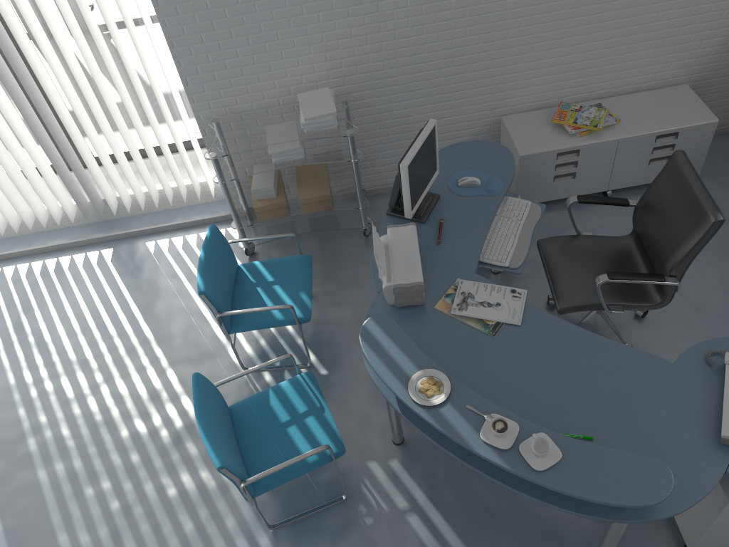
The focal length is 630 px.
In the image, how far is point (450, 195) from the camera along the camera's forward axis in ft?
10.7

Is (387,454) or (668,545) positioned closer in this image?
(668,545)

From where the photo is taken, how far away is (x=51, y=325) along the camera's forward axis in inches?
158

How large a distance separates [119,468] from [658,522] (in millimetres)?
2636

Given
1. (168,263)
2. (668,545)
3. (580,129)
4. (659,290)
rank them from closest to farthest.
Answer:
(668,545)
(659,290)
(580,129)
(168,263)

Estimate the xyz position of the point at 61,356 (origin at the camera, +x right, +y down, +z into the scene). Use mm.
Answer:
(-1844, 505, 3844)

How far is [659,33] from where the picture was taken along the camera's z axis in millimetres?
3871

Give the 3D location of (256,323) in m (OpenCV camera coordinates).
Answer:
(-0.57, 0.26, 3.32)

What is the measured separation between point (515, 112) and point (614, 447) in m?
2.54

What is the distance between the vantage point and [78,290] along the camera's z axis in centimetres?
420

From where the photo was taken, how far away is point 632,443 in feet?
7.46

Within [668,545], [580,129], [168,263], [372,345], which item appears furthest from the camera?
[168,263]

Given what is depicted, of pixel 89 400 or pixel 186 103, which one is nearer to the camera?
pixel 89 400

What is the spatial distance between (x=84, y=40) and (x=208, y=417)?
7.75 ft

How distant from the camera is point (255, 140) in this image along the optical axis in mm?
3638

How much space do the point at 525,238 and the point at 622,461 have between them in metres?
1.26

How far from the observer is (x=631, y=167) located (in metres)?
4.03

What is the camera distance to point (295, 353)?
3648mm

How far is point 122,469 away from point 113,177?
1.96 m

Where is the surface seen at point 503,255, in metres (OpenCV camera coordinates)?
(0.66, -0.09, 3.01)

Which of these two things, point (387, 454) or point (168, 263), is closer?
point (387, 454)

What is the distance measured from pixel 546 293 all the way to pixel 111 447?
8.48ft

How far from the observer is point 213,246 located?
3.36 meters
